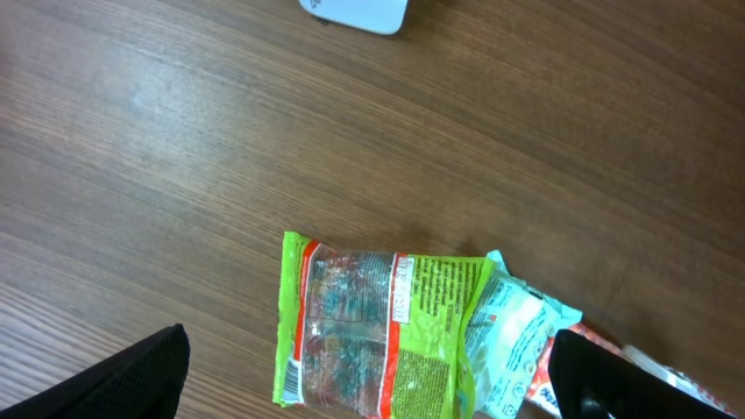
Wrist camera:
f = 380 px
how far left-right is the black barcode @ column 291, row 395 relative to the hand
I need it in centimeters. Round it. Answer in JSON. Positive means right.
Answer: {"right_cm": -6}
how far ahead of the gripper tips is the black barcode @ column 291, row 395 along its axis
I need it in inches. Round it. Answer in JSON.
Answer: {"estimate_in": 5}
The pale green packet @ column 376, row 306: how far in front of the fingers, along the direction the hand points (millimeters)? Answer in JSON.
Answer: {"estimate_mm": 146}
